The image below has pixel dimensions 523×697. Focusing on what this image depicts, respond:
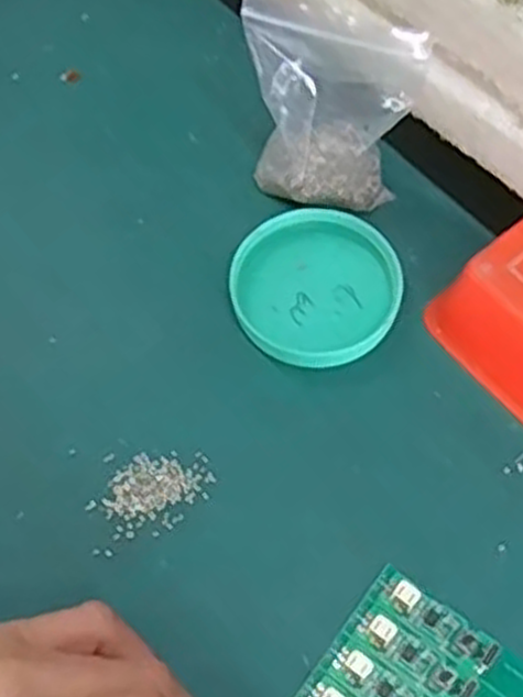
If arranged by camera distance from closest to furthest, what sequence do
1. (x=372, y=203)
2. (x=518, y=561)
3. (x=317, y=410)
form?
(x=518, y=561), (x=317, y=410), (x=372, y=203)

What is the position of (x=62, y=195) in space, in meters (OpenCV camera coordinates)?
(-0.086, -0.067, 0.383)

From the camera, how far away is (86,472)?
318mm

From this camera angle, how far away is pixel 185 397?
330 mm

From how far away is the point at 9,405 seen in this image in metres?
0.334

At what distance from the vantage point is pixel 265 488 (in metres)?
0.312

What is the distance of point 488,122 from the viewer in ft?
1.011

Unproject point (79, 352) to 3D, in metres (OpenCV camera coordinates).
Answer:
(-0.070, 0.002, 0.343)

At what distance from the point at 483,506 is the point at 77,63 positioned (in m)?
0.278

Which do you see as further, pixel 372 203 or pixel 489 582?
pixel 372 203

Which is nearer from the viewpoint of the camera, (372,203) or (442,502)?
(442,502)

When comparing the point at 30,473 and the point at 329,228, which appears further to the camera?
the point at 329,228

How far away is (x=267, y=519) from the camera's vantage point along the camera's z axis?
12.08 inches

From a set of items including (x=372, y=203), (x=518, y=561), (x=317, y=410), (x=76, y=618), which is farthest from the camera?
(x=372, y=203)

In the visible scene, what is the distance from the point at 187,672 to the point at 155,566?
1.46 inches

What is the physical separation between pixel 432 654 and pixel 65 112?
284 mm

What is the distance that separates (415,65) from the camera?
31.3 centimetres

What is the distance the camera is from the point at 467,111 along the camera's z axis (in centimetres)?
31.8

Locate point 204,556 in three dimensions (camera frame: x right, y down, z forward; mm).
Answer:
(-20, 73, 302)

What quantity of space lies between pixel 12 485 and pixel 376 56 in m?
0.204

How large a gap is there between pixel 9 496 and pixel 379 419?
13.7cm

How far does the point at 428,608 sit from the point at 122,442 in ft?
0.412

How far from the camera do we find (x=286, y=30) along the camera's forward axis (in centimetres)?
31.7
